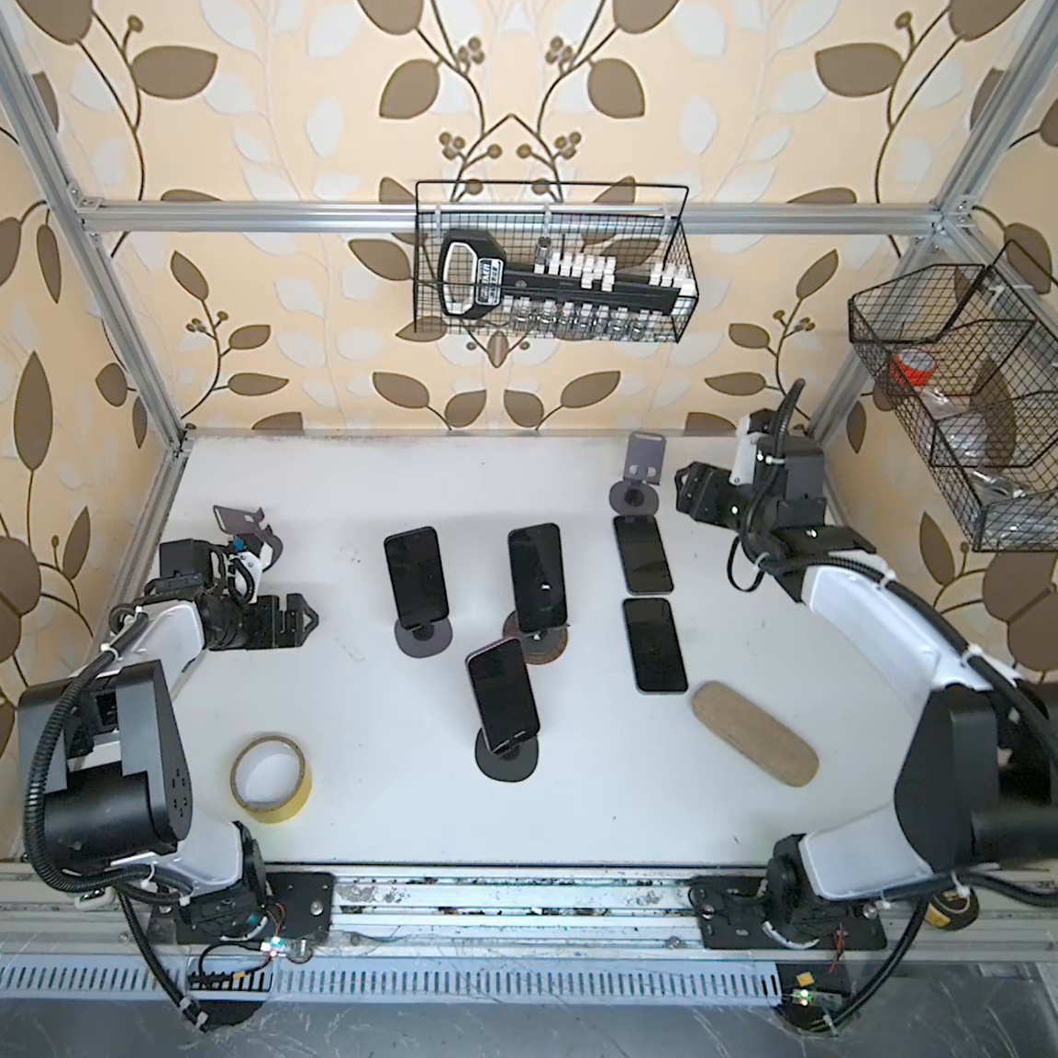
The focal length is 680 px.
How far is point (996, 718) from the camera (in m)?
0.474
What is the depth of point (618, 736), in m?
0.876
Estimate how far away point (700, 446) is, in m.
1.226
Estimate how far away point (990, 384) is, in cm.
81.8
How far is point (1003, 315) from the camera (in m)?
0.803
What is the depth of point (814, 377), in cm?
116.2
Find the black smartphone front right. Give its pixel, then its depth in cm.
(644, 557), 105.8 cm
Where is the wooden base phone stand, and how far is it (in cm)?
(543, 647), 96.4 cm
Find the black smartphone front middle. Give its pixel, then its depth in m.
(502, 690), 0.784 m
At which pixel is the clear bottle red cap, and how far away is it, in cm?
(911, 370), 89.4 cm
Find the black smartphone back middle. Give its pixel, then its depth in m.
(533, 550), 0.880 m
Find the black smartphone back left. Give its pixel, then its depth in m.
(417, 555), 0.875 m
